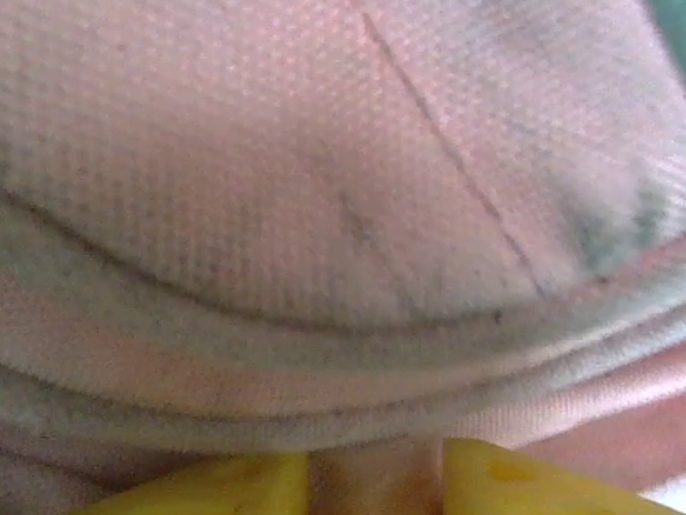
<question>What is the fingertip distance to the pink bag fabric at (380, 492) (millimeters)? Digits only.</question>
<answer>7</answer>
